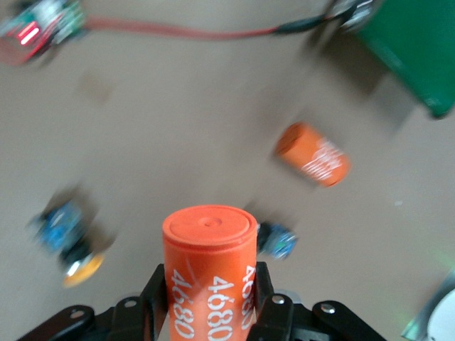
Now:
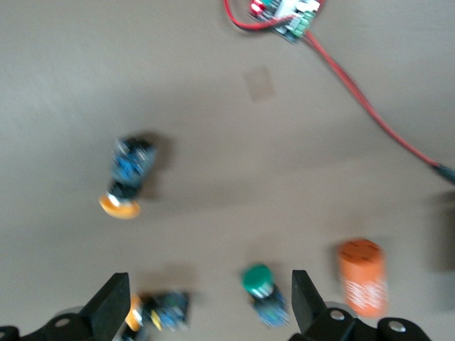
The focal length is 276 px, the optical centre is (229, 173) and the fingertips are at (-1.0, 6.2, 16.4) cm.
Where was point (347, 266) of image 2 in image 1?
[290, 156]
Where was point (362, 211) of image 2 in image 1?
[265, 108]
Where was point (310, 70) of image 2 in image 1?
[119, 44]
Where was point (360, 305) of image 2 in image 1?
[327, 175]
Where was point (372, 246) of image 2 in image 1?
[294, 126]
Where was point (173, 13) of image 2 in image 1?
out of view
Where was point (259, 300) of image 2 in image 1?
[262, 243]
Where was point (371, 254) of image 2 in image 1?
[296, 132]
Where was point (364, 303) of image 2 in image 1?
[329, 171]
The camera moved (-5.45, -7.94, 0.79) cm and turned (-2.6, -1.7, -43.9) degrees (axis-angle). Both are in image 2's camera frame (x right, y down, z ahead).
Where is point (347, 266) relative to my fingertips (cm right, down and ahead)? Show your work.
Match in image 1: (290, 156)
Lens distortion: small
Corrected for the turn = (290, 156) rotated by (2.6, 1.7, 43.9) degrees = (297, 195)
Shift in y = 195 - 266 = -71 px
Pixels from centre = 195 - 173 = 22 px
Depth = (focal length · move down - pixels from centre · move ahead) / shift = (276 · (-7.94) - 22 · 0.79) / (-71) = (-2191.44 - 17.38) / (-71) = -2208.82 / (-71) = 31.1 cm
Right of the camera = (x - centre x) · depth / focal length = (347 - 229) · 31.1 / 276 = 13.3 cm
Down from the camera = (y - centre y) · depth / focal length = (266 - 173) · 31.1 / 276 = 10.5 cm
Offset = (right, down, depth) - fingertips = (13.3, 10.5, 31.1) - (-1.0, 6.2, 16.4) = (14.3, 4.3, 14.7) cm
Between the fingers? no
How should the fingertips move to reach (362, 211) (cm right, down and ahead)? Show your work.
Match in image 1: (265, 108)
Lens distortion: small
Corrected for the turn = (265, 108) rotated by (2.6, 1.7, 43.9) degrees = (313, 142)
Shift in y = 142 - 211 = -69 px
Pixels from centre = 142 - 173 = -31 px
Depth = (focal length · move down - pixels from centre · move ahead) / shift = (276 · (-7.94) - (-31) · 0.79) / (-69) = (-2191.44 - (-24.49)) / (-69) = -2166.95 / (-69) = 31.4 cm
Right of the camera ≈ 15.3 cm
Down from the camera ≈ 4.3 cm
Offset = (right, down, depth) - fingertips = (15.3, 4.3, 31.4) - (-1.0, 6.2, 16.4) = (16.3, -1.9, 15.0) cm
Between the fingers? no
